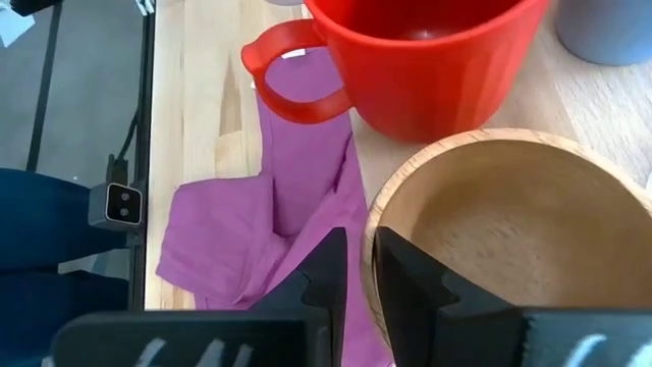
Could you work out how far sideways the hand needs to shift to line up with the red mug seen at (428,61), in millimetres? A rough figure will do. right 18 millimeters
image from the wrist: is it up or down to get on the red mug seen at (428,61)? up
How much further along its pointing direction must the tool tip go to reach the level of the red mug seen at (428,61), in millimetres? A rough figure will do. 9 millimeters
